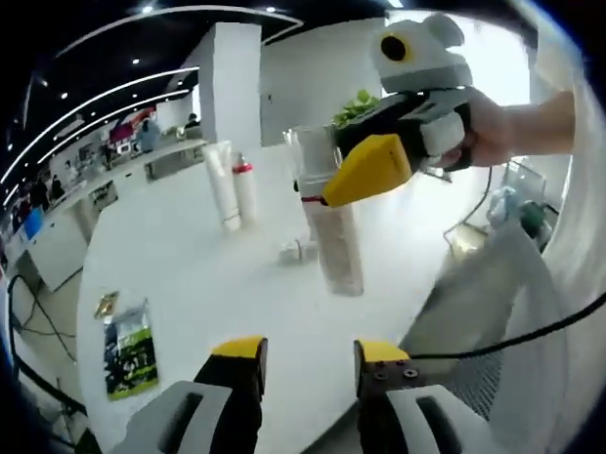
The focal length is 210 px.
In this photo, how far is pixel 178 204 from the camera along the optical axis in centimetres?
56.7

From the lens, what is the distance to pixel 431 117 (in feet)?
0.270

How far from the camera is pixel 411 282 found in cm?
28.6

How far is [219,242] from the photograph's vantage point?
390 millimetres

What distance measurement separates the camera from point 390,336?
0.696 feet

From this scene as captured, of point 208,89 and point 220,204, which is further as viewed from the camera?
point 208,89

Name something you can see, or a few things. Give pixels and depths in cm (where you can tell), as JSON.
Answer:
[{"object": "small gold wrapper", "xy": [107, 304]}, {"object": "red-capped bottle", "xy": [246, 191], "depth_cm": 40.5}, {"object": "green packet", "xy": [132, 348]}, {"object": "pump bottle", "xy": [333, 229], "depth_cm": 11.3}, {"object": "white table", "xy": [224, 284], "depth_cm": 29.6}, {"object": "white tube", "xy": [223, 185], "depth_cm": 36.0}]

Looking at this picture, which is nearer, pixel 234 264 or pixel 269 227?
pixel 234 264

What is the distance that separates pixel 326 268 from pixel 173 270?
1.068ft

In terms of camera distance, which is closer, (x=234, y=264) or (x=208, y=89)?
(x=234, y=264)

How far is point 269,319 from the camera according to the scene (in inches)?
9.62

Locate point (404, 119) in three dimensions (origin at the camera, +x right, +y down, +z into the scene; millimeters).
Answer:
(53, -60, 91)

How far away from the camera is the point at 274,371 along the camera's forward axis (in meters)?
0.184

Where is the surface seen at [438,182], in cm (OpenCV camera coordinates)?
(57.0, -20.5, 73.0)

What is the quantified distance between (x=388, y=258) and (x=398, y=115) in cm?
26.3

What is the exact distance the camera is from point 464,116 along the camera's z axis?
81 mm

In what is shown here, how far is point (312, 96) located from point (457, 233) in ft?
9.674

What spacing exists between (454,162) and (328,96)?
9.615ft
